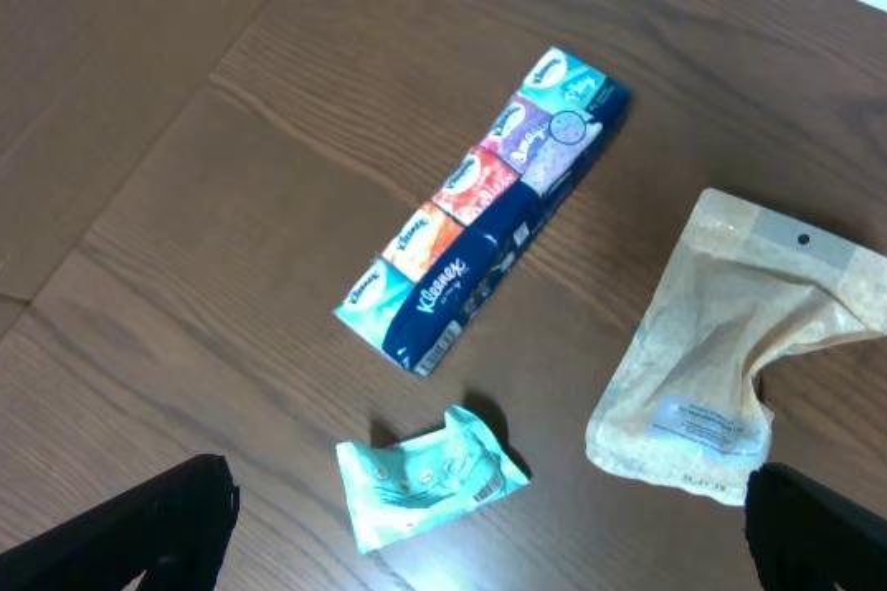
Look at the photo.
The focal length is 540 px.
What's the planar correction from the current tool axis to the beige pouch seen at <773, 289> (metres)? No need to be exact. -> Right by 0.20 metres, down by 0.09 metres.
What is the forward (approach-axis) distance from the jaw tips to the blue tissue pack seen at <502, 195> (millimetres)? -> About 307 millimetres.
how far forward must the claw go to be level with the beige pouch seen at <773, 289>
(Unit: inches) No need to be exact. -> About 10 inches.
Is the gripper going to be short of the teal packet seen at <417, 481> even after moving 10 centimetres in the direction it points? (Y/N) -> Y.
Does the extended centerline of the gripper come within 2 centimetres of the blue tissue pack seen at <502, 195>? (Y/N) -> N.
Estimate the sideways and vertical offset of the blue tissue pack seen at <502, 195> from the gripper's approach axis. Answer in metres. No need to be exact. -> Right by 0.01 metres, down by 0.03 metres.
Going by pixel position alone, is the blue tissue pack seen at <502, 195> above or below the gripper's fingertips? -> Above.
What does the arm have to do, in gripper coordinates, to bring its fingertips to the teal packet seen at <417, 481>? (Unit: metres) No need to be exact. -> Left by 0.05 metres, down by 0.21 metres, forward by 0.21 metres.
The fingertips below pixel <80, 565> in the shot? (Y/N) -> N.
